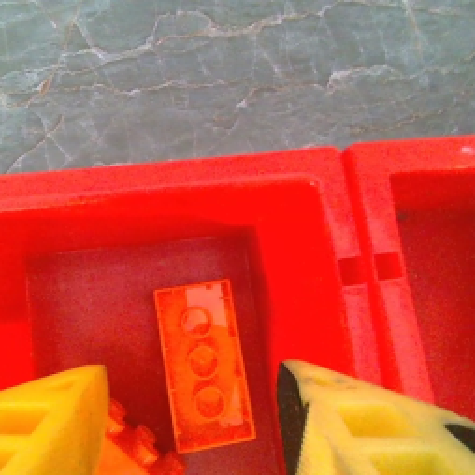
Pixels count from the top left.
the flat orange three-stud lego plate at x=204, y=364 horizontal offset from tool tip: Right: 6 mm.
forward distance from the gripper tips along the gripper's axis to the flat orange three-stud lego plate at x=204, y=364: 49 mm.
